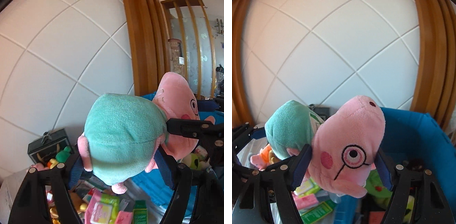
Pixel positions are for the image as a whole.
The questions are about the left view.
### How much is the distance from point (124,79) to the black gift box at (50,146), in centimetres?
81.0 cm

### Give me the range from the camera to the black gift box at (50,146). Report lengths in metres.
0.516 m

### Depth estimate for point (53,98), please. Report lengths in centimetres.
60.7 cm

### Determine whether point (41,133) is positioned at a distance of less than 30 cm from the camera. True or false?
False

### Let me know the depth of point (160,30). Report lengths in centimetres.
78.5 cm

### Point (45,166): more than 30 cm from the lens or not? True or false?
True

